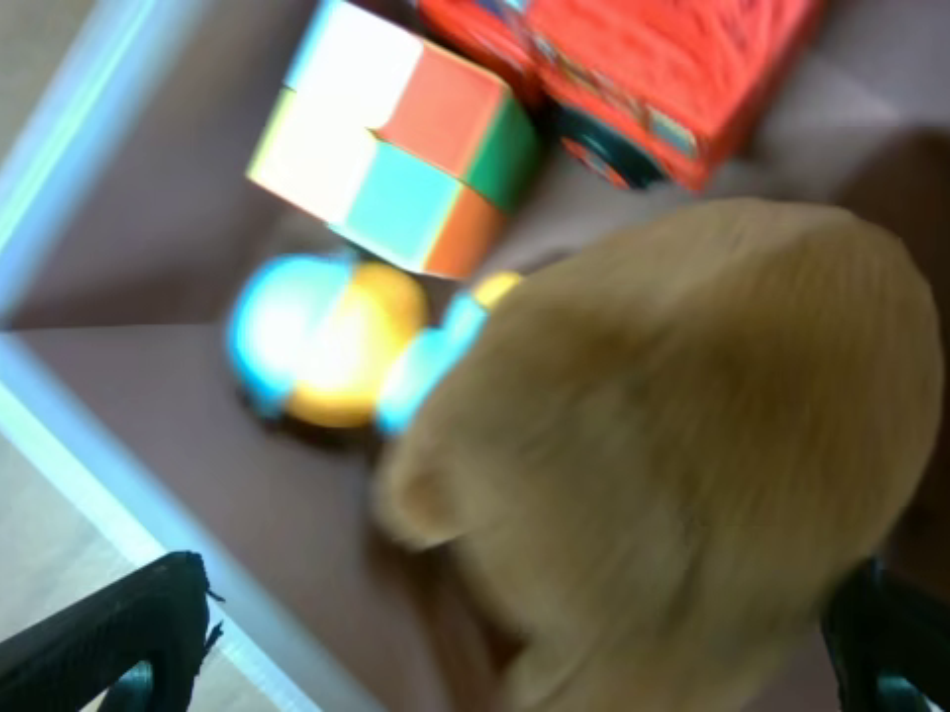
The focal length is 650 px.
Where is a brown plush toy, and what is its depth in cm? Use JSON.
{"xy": [658, 457], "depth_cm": 8.7}
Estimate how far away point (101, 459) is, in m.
0.139
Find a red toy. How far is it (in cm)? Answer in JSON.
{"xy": [652, 70], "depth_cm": 12.6}
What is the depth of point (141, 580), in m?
0.081
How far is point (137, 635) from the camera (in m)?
0.078
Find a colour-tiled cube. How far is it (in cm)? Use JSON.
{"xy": [396, 151], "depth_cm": 15.5}
